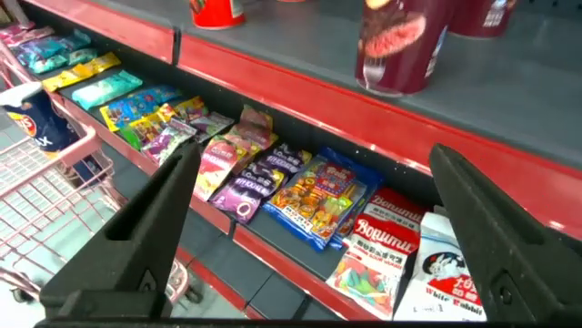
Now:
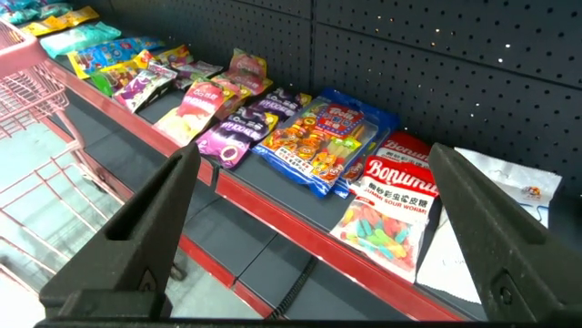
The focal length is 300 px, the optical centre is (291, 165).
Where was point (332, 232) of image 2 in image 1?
[328, 281]
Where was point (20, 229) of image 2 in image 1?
[53, 256]
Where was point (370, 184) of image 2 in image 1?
[358, 241]
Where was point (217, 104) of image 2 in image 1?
[232, 162]
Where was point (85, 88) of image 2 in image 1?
[116, 140]
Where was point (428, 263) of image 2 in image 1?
[402, 309]
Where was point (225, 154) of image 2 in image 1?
[241, 210]
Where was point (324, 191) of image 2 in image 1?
[321, 246]
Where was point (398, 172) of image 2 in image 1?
[381, 231]
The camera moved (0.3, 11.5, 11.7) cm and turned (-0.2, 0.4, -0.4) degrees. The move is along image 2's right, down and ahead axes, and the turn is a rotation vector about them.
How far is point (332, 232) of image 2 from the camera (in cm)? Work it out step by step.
Match in image 1: (328, 281)
Lens distortion: small
With the camera's turn undone = (328, 281) rotated by (0.2, -0.4, 0.4) degrees = (325, 280)
Shift in y = 280 − 232 = 48 px
Pixels from centre = 280 − 165 = 115 px
Depth = (focal length × move down − pixels from centre × move ahead) / shift = (300 × 11.5 − 115 × 11.7) / 48 = (3450 − 1345.5) / 48 = 2104.5 / 48 = 43.8 cm
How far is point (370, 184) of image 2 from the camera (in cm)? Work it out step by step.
Match in image 1: (358, 241)
Lens distortion: small
With the camera's turn undone = (358, 241) rotated by (0.2, -0.4, 0.4) degrees = (355, 240)
Shift in y = 240 − 184 = 56 px
Pixels from centre = 240 − 165 = 75 px
Depth = (focal length × move down − pixels from centre × move ahead) / shift = (300 × 11.5 − 75 × 11.7) / 56 = (3450 − 877.5) / 56 = 2572.5 / 56 = 45.9 cm
